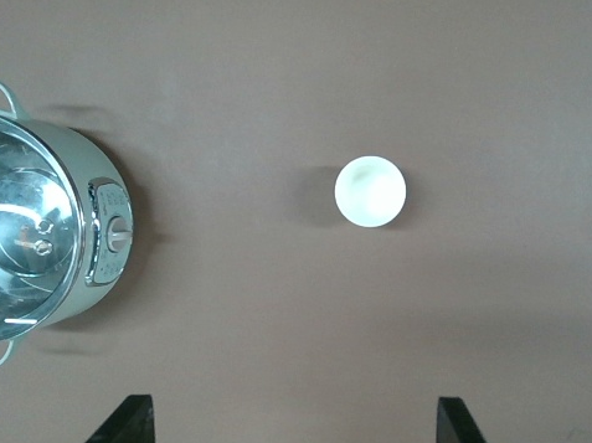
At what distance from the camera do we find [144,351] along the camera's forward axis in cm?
64.5

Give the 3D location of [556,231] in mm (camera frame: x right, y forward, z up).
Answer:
(329, 586, -12)

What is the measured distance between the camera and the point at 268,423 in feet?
2.080

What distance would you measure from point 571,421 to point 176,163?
614 mm

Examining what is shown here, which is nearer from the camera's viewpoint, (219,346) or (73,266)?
(73,266)

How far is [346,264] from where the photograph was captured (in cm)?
61.4

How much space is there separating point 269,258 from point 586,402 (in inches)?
17.88

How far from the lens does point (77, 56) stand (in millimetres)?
631

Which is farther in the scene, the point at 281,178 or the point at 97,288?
the point at 281,178

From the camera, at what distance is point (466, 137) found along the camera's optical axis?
59.2cm

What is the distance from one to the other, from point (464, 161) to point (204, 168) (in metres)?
0.329

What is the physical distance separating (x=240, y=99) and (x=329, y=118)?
4.51 inches

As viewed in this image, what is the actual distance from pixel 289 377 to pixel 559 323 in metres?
0.356

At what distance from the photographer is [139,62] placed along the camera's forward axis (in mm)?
625

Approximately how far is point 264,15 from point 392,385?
0.498 m

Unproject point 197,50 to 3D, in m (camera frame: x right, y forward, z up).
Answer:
(-0.122, 0.617, 0.214)

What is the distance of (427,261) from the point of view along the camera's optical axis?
23.78 inches

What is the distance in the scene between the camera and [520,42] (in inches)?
22.81

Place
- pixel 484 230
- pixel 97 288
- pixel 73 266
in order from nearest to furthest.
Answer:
pixel 73 266 < pixel 97 288 < pixel 484 230

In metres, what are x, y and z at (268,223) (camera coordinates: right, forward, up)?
(-0.034, 0.621, -0.004)

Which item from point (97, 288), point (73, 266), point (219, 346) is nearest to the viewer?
point (73, 266)

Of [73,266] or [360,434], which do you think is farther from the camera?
[360,434]

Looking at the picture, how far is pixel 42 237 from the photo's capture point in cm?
59.0
